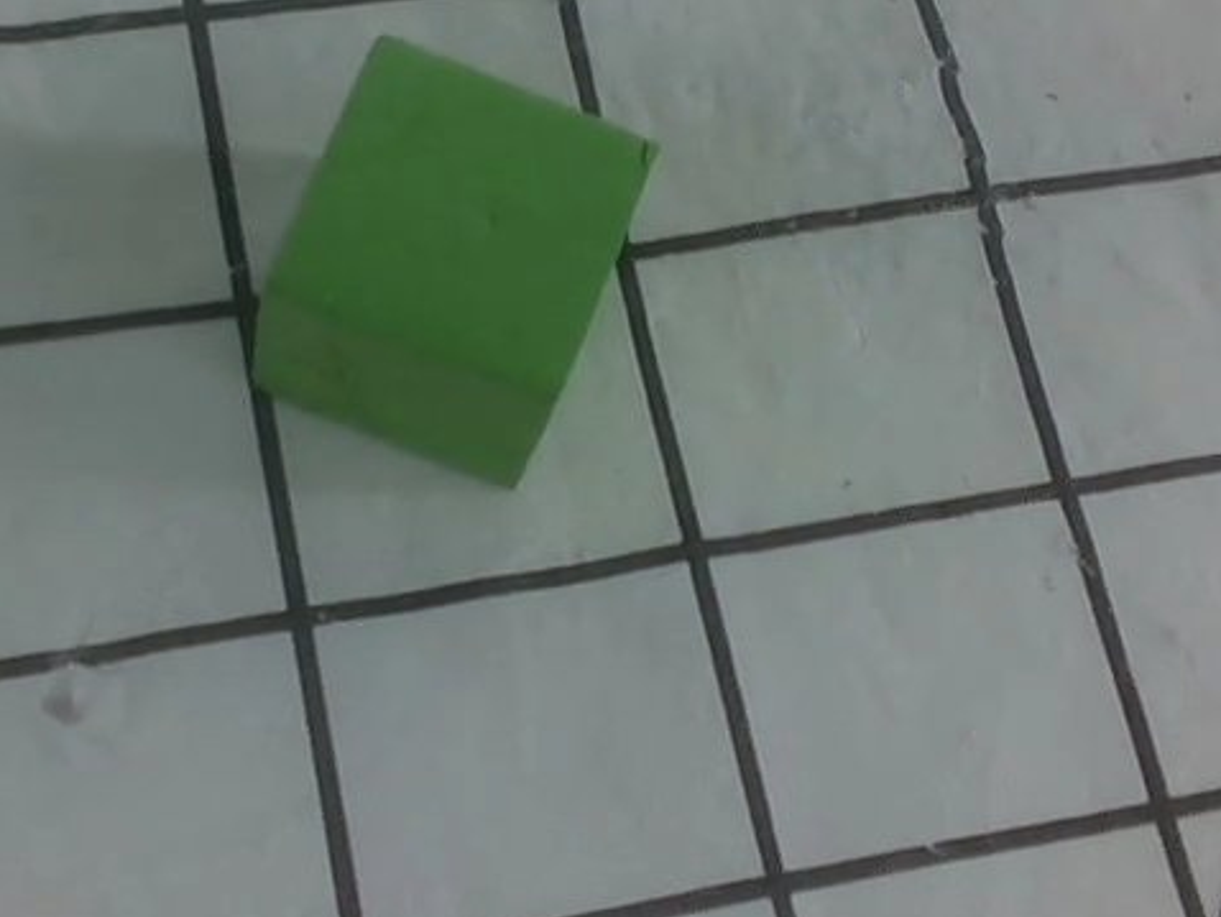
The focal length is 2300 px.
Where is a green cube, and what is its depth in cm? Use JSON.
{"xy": [455, 264], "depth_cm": 25.1}
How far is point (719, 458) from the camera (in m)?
0.285
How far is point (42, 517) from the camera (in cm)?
27.0
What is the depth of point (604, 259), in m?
0.254
